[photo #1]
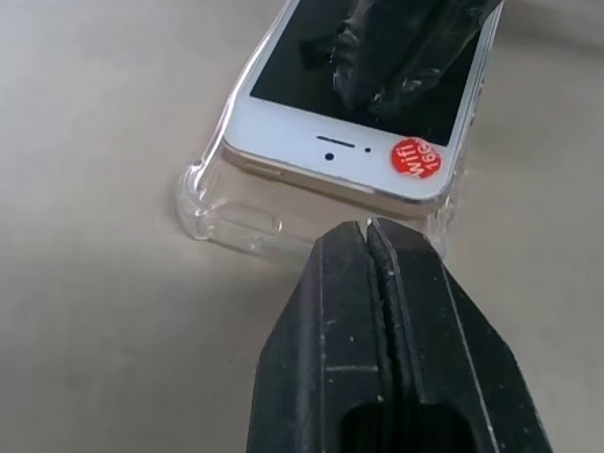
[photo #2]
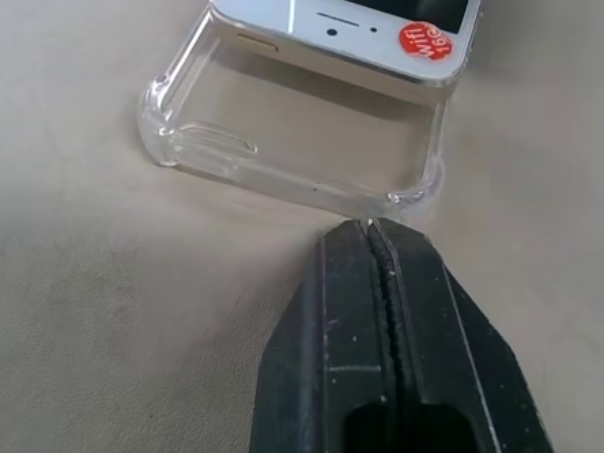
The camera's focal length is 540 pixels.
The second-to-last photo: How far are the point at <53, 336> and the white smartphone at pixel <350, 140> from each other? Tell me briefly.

It comes to 7 cm.

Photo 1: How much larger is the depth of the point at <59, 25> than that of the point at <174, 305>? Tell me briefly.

About 4 cm further away.

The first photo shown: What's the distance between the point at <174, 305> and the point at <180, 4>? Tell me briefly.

Roughly 9 cm.

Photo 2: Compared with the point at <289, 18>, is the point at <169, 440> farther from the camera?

no

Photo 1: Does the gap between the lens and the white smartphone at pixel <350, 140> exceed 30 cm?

no

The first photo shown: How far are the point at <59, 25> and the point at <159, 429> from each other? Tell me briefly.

~11 cm

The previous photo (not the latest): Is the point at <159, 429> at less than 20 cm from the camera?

yes

